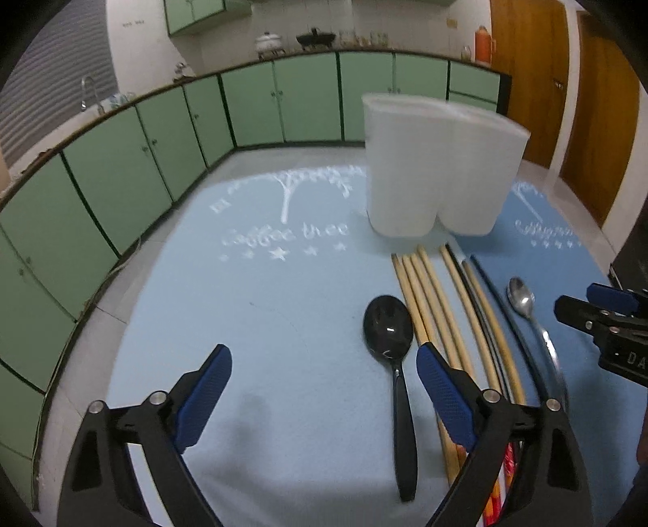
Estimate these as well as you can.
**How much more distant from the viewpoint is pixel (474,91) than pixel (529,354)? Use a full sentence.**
Along the optical axis, pixel (474,91) lies beyond pixel (529,354) by 37.1 inches.

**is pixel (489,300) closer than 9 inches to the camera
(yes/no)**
yes

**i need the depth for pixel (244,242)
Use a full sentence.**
Relative to the camera, pixel (244,242) sits at a depth of 9.5 inches.

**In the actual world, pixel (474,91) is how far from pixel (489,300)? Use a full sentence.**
Taking depth into account, pixel (474,91) and pixel (489,300) are 69.6 inches apart.

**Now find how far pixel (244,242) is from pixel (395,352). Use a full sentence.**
The 3D distance between pixel (395,352) and pixel (244,242) comes to 7.0 inches.

